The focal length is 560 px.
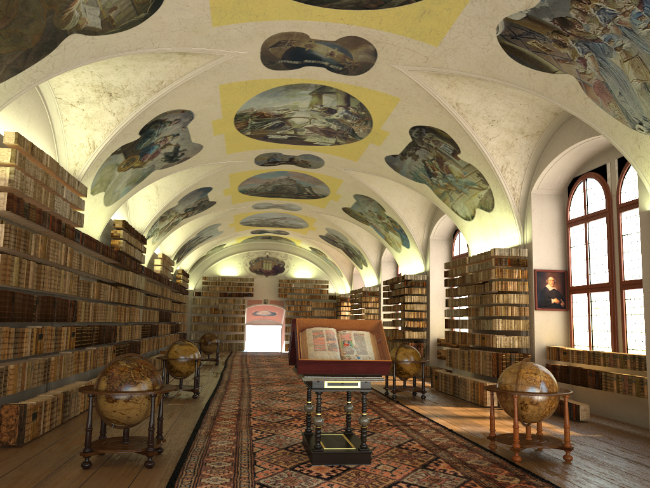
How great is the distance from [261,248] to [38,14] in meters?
31.1

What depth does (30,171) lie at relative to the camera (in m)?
9.38

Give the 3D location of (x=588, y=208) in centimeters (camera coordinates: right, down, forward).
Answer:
(616, -109, 1314)

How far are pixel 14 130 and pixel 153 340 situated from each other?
1363cm

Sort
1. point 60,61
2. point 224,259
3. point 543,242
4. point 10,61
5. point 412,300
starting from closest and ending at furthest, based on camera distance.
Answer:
point 10,61
point 60,61
point 543,242
point 412,300
point 224,259

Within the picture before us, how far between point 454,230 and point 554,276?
787 centimetres

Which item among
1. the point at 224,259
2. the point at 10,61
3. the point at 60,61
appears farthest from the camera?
the point at 224,259

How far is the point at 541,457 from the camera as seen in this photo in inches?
327

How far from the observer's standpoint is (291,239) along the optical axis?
122 feet

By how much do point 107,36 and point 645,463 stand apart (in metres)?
10.5

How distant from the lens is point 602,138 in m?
11.7

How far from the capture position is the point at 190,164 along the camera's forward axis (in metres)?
17.6

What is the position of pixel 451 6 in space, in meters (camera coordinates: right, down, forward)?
(2.13, -4.19, 9.48)

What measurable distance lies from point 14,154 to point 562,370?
11804 millimetres

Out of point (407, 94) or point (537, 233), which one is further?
point (537, 233)

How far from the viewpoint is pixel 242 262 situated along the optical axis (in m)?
38.4

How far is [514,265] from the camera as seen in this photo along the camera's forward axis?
1378 centimetres

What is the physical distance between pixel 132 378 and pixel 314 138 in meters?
11.2

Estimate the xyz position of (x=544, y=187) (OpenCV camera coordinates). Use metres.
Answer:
(5.45, -1.68, 14.00)

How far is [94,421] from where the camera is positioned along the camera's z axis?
1054 centimetres

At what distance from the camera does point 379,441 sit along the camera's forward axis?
9153mm

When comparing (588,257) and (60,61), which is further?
(588,257)

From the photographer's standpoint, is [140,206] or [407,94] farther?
[140,206]
